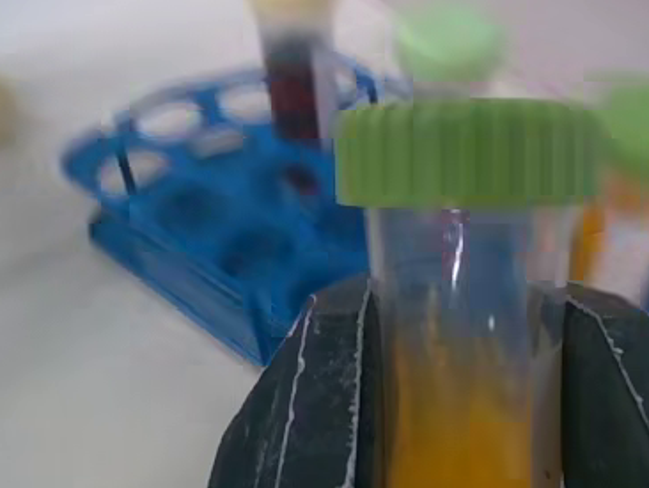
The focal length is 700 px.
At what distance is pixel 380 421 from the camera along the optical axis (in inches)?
3.09

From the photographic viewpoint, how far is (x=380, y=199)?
7.9cm

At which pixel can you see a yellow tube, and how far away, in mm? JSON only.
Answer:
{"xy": [458, 403], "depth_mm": 80}

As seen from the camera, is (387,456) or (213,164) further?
(213,164)

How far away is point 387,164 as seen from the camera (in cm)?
7.8

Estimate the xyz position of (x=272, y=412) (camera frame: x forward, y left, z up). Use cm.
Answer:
(6.9, 0.5, -1.6)

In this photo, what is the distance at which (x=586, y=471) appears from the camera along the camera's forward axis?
0.076 meters

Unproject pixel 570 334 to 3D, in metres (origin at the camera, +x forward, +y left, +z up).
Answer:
(0.084, -0.030, -0.011)

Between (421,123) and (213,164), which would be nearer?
(421,123)

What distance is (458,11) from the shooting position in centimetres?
21.8

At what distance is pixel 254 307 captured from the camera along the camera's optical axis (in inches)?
9.57

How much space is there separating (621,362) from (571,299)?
1.6 centimetres

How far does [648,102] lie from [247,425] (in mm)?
160

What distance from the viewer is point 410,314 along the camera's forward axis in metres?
0.081

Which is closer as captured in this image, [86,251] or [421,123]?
[421,123]

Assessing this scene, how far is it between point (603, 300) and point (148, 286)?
9.84 inches

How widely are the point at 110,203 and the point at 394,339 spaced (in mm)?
225

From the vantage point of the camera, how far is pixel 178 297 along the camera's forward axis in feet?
0.951
